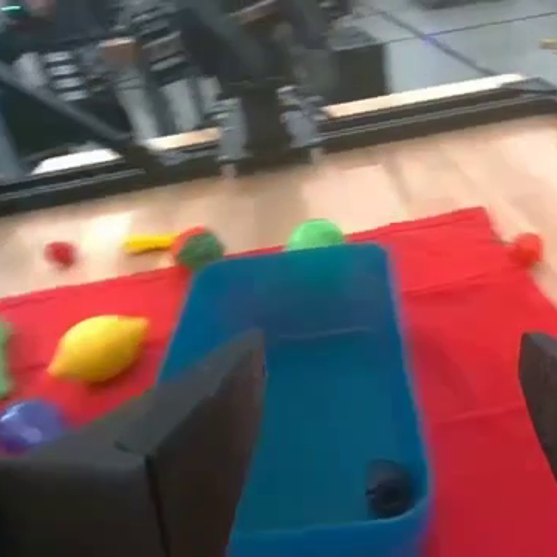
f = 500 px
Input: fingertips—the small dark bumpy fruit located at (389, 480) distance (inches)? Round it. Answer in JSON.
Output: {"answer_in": 6}
